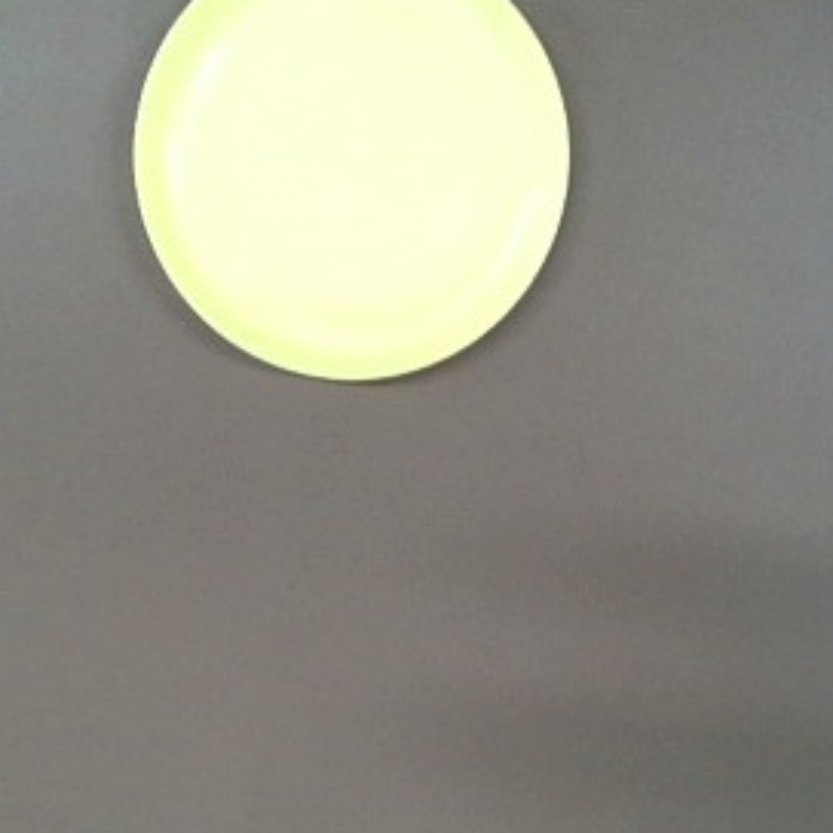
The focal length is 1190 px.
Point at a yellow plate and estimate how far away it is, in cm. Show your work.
Pixel: (353, 114)
Edge pixels: (136, 154), (568, 154)
Size in the image = 568 - 136 = 432 px
Real size ≈ 18.5 cm
Distance from the camera = focal length × real size / size in the image = 1190 × 18.5 / 432 = 51.0 cm
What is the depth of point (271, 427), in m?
0.547
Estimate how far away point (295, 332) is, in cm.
52.9
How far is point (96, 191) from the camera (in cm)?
52.5
